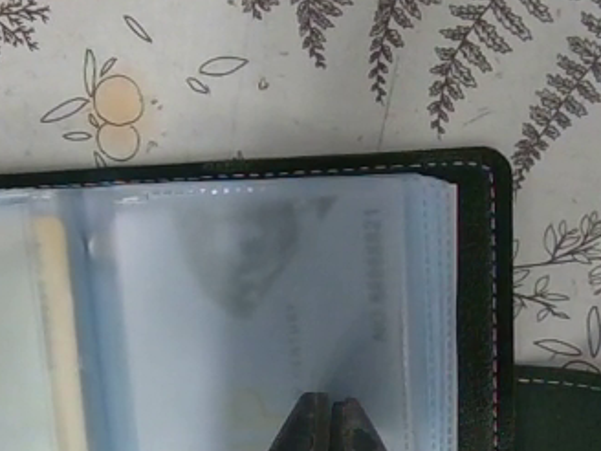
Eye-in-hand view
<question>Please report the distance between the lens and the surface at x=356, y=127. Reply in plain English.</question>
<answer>I'd estimate 153 millimeters.</answer>
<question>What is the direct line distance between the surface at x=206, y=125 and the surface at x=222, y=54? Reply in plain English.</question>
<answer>About 14 millimeters.</answer>
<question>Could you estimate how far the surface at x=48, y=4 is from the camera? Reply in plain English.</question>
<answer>The camera is 161 millimeters from the surface at x=48, y=4.</answer>
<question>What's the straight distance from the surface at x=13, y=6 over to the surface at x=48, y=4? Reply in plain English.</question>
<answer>I get 7 millimeters.</answer>
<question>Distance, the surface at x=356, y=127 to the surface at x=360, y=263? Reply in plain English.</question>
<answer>approx 26 millimeters</answer>
